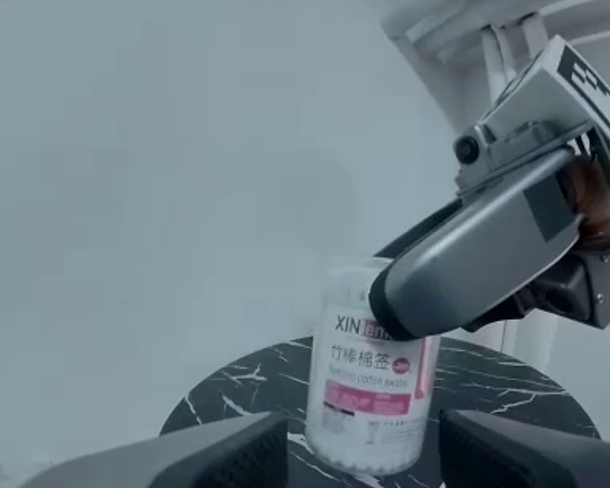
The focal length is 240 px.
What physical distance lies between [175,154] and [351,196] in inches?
23.18

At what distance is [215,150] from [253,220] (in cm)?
24.4

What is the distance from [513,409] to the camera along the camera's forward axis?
0.262 m

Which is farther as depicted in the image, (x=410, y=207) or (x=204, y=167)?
(x=410, y=207)

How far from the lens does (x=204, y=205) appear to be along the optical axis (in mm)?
732

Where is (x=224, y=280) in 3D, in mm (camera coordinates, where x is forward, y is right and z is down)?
(736, -244, 104)

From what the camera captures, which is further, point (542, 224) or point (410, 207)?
point (410, 207)

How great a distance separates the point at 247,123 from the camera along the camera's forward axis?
784 mm

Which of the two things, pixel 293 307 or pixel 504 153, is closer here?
pixel 504 153

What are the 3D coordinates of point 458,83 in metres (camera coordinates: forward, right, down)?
(1.189, 0.839, -1.034)

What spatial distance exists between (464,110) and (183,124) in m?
1.418

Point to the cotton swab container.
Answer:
[370, 388]

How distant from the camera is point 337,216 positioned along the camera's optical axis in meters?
0.872

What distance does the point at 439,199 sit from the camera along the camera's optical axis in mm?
1059

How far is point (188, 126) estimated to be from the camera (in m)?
0.727

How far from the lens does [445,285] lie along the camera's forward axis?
7.2 cm

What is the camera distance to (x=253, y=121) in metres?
0.790

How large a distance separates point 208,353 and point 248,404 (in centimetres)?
34.0
